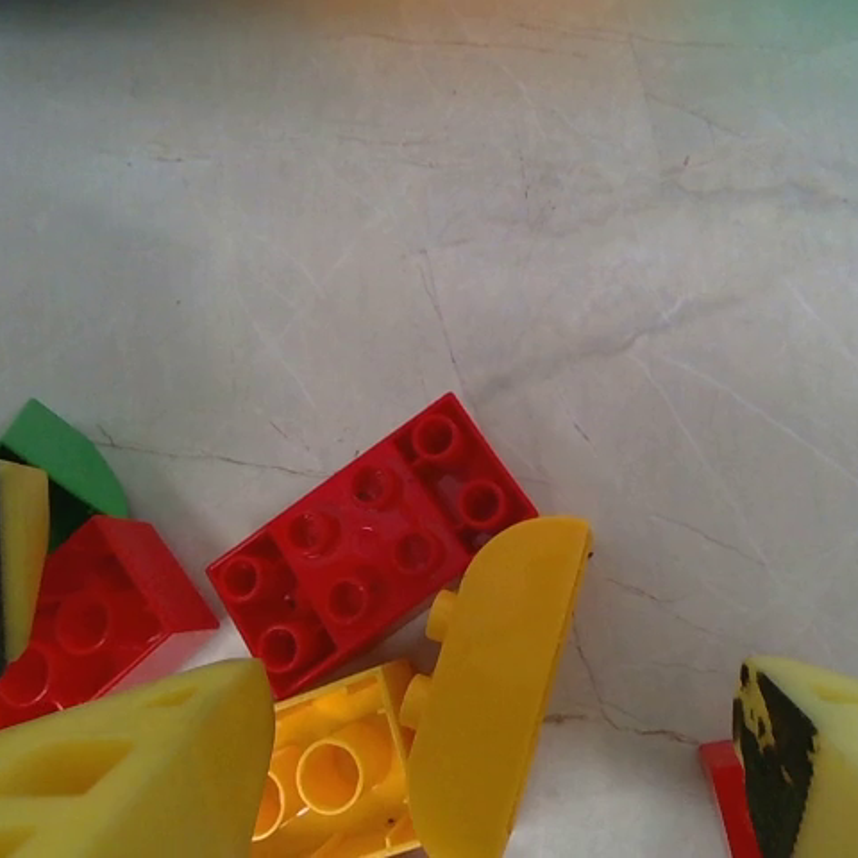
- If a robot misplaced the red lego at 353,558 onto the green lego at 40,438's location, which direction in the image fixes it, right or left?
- Right.
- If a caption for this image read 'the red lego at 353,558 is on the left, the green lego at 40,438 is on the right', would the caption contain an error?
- Yes.
